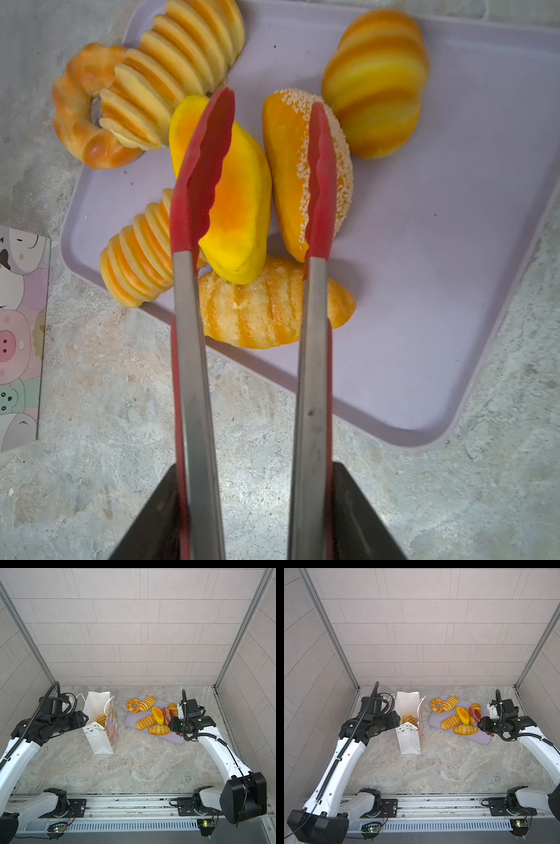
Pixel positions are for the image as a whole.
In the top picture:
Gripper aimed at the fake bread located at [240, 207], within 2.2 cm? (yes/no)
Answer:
No
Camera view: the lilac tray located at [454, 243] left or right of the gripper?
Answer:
right
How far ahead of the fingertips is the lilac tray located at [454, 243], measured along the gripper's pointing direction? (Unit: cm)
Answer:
14.7
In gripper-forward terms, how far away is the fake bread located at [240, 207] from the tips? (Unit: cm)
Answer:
13.4
